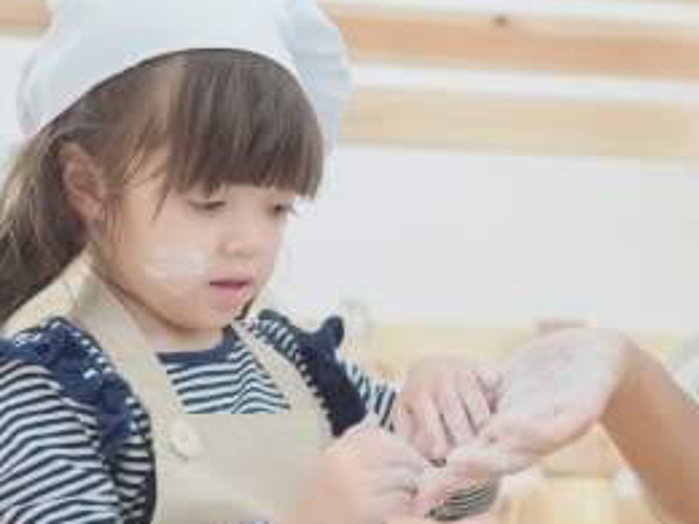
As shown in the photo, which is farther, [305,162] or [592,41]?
[592,41]

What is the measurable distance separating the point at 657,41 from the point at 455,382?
154 centimetres

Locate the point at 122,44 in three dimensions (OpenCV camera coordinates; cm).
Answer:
(-13, -12, 114)

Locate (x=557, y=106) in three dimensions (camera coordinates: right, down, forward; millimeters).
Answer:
(253, -190, 2414)

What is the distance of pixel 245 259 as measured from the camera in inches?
42.9

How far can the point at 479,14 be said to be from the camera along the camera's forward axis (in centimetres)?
248

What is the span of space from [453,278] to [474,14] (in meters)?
0.46

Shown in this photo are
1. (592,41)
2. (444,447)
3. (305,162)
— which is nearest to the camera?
(444,447)

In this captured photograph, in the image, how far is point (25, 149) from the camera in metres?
1.21

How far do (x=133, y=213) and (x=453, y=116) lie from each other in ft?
4.32

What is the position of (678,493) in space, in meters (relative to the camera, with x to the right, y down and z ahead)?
(0.19, 0.13, 1.13)

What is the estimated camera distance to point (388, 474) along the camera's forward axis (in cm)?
93

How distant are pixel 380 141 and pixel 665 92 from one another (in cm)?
73

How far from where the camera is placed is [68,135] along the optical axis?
1.17 metres

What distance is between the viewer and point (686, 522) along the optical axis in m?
1.15

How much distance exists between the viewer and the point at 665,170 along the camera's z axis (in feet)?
9.54

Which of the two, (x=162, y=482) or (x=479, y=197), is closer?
(x=162, y=482)

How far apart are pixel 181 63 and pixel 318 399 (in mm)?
218

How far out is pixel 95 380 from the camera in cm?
107

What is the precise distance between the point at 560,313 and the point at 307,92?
168 cm

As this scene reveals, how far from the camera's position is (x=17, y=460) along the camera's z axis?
3.41 feet

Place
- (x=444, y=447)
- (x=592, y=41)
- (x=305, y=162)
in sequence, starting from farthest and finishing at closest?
(x=592, y=41)
(x=305, y=162)
(x=444, y=447)

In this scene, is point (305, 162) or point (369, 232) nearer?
point (305, 162)
